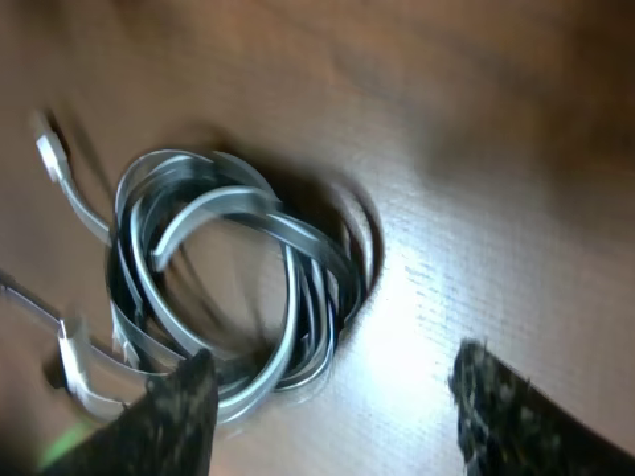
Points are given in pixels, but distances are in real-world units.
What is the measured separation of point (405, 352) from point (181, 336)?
0.105 metres

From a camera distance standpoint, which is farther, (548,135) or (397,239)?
(397,239)

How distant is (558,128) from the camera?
116 millimetres

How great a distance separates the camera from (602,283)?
123 millimetres

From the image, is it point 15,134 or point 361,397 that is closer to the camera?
point 361,397

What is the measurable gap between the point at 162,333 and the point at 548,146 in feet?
0.614

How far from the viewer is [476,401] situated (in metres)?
0.077

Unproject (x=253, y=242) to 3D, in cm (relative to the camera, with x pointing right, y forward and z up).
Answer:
(-2.6, 17.8, -0.2)

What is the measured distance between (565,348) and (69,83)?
230 mm

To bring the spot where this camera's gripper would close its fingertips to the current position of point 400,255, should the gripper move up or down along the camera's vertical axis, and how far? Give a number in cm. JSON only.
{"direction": "up", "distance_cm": 2.8}

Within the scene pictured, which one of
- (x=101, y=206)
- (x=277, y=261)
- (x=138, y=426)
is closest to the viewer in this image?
(x=138, y=426)

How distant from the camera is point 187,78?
6.61 inches

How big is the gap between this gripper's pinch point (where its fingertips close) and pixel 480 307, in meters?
0.072

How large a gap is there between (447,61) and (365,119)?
0.100 ft

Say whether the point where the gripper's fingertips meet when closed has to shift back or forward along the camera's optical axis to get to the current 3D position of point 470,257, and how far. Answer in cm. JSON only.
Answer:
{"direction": "forward", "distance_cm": 4.3}

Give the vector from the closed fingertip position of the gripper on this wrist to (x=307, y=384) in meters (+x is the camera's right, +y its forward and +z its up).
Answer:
(-0.006, 0.093, -0.030)

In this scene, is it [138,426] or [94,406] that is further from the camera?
[94,406]

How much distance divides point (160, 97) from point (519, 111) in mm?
136

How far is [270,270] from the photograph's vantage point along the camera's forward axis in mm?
178

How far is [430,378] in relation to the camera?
0.159 m

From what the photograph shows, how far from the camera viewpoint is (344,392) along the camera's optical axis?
18.0 centimetres

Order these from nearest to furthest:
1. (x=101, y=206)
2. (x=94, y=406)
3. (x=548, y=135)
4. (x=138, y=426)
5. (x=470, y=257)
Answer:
(x=138, y=426), (x=548, y=135), (x=470, y=257), (x=101, y=206), (x=94, y=406)

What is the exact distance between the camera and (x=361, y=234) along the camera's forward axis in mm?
154

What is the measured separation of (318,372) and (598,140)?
0.411 ft

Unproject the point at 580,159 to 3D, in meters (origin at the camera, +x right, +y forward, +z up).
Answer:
(0.073, 0.116, 0.022)

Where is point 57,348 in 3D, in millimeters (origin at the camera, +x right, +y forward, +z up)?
(-169, 280, -72)

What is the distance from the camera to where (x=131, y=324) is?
0.700ft
